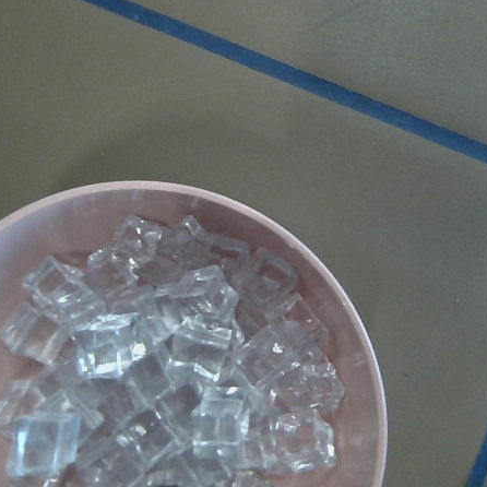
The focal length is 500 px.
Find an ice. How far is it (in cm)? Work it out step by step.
Position in the image: (34, 336)
Opposite edges: (10, 319), (56, 355)
Apparent span = √((56 − 10)² + (355 − 319)²) = 58 px
Actual span ≈ 2.9 cm
Distance from the camera = focal length × actual span / apparent span = 500 × 2.9 / 58 = 25.0 cm
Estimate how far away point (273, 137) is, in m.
0.30
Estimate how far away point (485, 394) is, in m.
0.30
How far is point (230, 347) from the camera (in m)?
0.24
